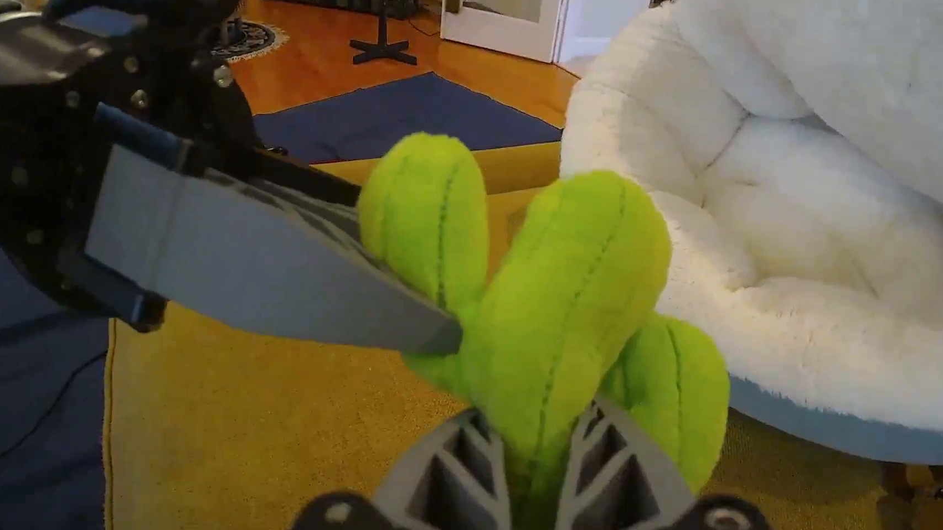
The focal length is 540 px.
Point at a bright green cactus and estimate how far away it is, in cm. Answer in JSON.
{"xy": [561, 331], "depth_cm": 10.0}
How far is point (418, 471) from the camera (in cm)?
8.5
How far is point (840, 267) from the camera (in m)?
0.446
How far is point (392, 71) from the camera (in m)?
2.991
